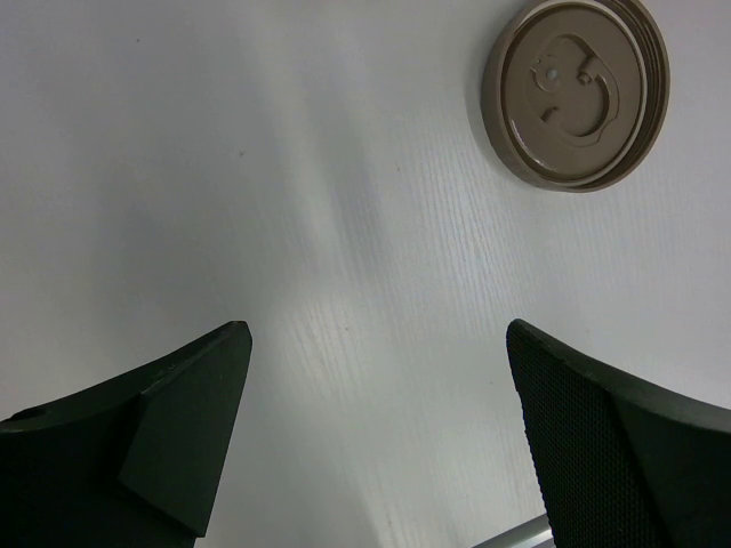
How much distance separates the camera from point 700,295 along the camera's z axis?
32.3 cm

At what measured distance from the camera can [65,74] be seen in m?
0.205

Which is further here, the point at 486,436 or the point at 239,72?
the point at 486,436

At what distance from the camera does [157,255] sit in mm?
228

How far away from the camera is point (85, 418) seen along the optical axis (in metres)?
0.070

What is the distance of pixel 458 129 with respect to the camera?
256mm

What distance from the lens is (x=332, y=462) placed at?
273mm

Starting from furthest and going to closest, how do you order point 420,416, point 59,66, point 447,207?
point 420,416 > point 447,207 > point 59,66

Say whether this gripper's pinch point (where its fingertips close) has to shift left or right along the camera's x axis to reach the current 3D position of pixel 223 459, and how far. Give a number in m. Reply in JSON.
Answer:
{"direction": "left", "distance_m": 0.042}

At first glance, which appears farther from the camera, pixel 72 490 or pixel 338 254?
pixel 338 254

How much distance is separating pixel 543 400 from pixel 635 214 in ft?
0.772

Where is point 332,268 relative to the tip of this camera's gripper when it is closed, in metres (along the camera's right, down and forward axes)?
(-0.023, -0.023, 0.103)

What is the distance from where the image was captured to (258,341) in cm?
24.9

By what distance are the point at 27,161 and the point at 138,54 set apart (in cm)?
7.2

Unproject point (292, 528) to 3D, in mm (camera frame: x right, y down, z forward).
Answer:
(-48, 157, 274)

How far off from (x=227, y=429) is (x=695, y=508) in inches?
4.40

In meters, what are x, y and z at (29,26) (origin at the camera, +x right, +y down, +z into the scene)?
(-0.153, -0.111, 0.198)

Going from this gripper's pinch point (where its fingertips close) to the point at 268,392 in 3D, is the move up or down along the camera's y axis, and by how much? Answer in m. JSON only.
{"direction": "down", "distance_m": 0.048}

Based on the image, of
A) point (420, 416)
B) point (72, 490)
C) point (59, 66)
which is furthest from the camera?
point (420, 416)

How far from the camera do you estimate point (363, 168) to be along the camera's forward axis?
24.6 centimetres

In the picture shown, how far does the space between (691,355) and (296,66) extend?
13.47 inches

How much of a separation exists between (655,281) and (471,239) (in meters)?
0.147

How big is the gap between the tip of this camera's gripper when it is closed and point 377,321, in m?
0.115

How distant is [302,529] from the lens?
275mm

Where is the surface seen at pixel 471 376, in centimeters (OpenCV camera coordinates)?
(6.4, 6.5, 28.7)

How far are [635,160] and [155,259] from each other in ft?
0.936
